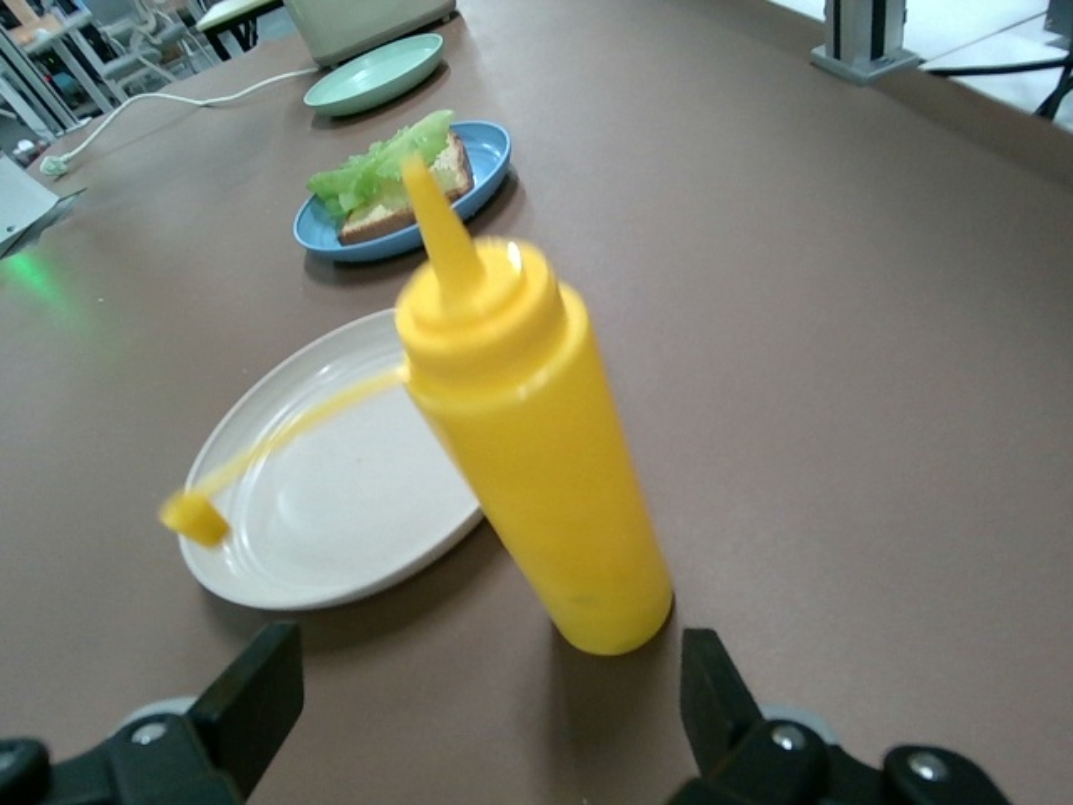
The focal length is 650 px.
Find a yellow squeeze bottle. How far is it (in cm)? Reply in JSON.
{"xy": [508, 381], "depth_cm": 14.2}
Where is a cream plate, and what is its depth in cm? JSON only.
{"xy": [362, 502], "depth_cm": 32.4}
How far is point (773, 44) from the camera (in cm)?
57.3
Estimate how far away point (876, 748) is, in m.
0.19
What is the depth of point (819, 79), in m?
0.50
